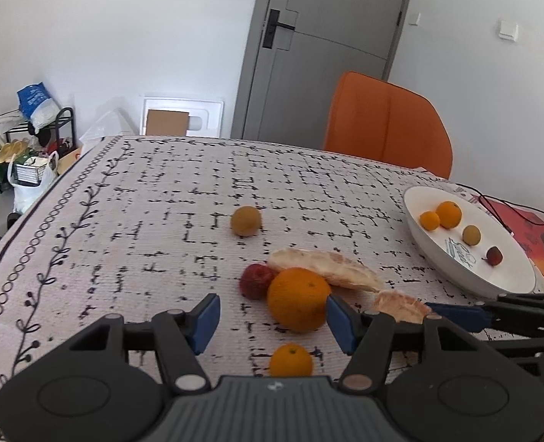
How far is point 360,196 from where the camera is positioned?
0.360 m

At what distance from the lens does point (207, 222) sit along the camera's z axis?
0.822 ft

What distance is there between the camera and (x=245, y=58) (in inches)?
54.26

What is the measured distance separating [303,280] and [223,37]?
155.6 centimetres

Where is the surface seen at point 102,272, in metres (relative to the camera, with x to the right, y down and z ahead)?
(-0.123, 0.036, 0.177)

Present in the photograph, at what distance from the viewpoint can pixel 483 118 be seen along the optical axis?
2.876 ft

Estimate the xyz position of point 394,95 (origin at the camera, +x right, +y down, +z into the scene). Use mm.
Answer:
(374, -387, 755)

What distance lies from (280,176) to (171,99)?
1.367 meters

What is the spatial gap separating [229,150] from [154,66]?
132.8 centimetres

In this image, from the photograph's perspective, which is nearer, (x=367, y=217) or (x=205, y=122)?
(x=367, y=217)

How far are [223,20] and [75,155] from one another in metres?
1.109

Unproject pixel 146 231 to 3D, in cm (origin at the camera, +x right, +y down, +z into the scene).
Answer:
(-10.6, 0.8, 22.5)

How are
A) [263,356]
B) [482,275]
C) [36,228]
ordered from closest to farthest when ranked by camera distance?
[263,356]
[36,228]
[482,275]

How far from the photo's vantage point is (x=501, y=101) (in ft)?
2.525

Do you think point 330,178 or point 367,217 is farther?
point 330,178

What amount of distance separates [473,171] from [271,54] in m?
1.177

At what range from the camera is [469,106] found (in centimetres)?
95.0

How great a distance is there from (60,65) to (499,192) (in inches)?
90.63

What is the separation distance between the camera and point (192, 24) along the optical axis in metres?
1.222

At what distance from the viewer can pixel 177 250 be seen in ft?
0.701

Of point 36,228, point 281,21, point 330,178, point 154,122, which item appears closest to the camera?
point 36,228

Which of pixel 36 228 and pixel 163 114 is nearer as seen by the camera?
pixel 36 228

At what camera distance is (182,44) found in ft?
4.197
